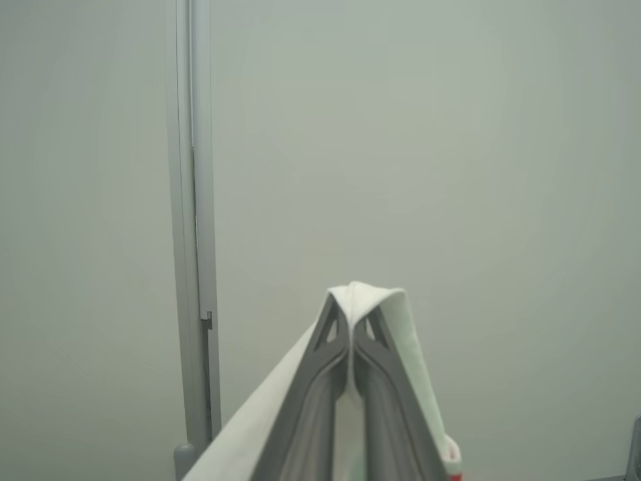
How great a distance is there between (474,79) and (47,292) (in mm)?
851

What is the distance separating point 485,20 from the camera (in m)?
0.60

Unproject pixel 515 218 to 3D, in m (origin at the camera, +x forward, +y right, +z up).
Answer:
(0.625, 0.382, 0.045)

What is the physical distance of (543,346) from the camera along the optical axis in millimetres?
633

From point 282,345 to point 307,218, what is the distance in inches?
9.58

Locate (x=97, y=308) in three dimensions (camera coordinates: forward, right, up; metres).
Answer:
(0.593, -0.391, -0.121)

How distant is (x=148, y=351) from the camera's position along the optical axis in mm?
600

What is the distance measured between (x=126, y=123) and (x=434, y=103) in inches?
21.18

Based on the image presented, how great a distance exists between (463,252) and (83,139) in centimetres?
70.0

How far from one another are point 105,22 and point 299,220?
448 millimetres

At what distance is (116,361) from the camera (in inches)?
23.49

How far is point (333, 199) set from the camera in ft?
2.01

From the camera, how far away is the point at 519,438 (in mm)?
636

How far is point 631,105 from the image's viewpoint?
0.62 m

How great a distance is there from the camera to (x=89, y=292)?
1.940 ft

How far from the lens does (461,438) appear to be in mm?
630

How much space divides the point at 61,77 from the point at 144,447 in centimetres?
66.2

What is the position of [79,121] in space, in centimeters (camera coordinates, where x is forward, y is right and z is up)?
(58.4, -39.9, 19.7)
